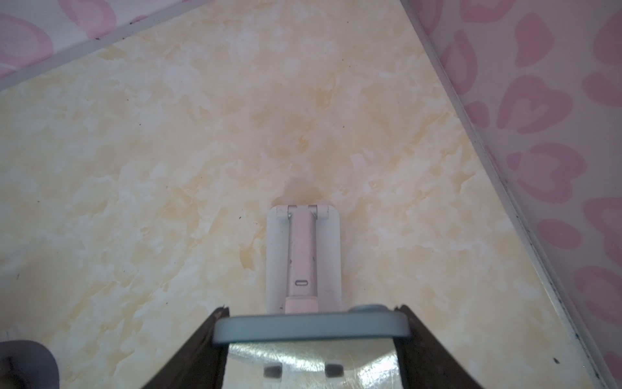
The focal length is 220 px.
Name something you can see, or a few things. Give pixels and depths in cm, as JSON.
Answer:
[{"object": "white phone stand", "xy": [303, 249], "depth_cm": 16.2}]

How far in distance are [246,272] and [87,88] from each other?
236mm

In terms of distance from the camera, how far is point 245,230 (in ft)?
0.671

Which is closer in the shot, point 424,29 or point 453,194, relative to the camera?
point 453,194

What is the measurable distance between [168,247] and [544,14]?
0.370m

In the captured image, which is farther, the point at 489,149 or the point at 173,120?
the point at 489,149

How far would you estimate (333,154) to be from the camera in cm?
21.2

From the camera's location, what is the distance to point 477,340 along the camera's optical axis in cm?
19.5

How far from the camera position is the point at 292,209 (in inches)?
7.18

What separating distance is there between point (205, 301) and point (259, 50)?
0.772ft

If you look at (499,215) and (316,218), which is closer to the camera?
(316,218)

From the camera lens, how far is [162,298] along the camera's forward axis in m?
0.198

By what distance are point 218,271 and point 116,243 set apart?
100 millimetres

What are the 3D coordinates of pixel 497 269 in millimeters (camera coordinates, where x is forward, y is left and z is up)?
(201, -175, -65)

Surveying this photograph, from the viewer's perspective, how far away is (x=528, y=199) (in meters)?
0.247

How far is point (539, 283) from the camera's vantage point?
0.200m

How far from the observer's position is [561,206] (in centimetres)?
21.9

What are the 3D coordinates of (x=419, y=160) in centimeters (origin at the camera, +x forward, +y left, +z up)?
(21.2, -10.8, 3.1)
